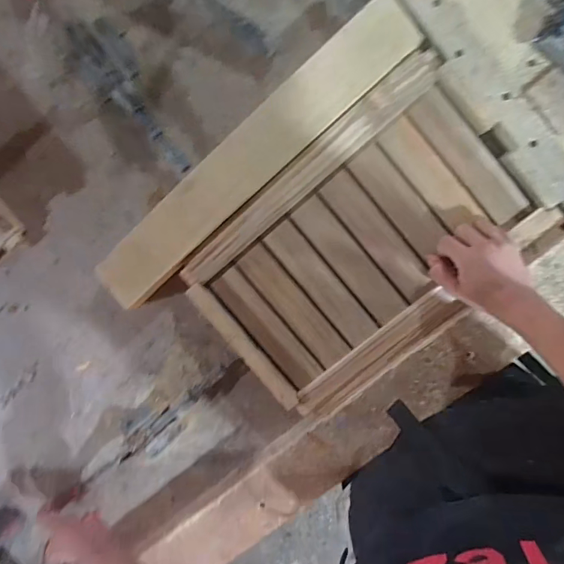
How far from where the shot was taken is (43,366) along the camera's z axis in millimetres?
671

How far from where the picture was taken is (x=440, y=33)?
522mm

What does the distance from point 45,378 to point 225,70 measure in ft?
1.85

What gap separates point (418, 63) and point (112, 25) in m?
0.43

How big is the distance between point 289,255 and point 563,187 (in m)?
0.36

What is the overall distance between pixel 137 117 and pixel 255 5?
221 millimetres

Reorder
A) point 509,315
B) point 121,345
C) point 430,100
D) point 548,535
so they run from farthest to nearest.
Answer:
point 121,345
point 430,100
point 509,315
point 548,535

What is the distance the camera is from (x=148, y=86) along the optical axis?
57.9 centimetres

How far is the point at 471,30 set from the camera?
1.695 feet

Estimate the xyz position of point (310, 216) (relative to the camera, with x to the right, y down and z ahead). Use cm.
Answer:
(4.0, -9.2, 57.8)

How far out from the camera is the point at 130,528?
0.70 metres

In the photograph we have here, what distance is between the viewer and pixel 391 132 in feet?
1.83

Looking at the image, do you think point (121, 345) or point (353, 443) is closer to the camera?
point (353, 443)

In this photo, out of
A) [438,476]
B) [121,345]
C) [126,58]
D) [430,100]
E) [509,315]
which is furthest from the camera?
[121,345]

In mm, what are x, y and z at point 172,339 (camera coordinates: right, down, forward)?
(-173, 92, 641)

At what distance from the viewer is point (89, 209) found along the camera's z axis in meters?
0.63

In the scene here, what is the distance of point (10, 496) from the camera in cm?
72.3

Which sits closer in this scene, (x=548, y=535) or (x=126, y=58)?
(x=548, y=535)

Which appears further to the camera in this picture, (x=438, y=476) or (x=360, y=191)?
(x=360, y=191)

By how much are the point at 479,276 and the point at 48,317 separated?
643 mm

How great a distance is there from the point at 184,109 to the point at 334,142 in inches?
8.67

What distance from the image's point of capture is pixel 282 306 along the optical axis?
1.972ft

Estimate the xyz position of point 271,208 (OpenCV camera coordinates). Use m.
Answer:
(-0.015, -0.103, 0.574)
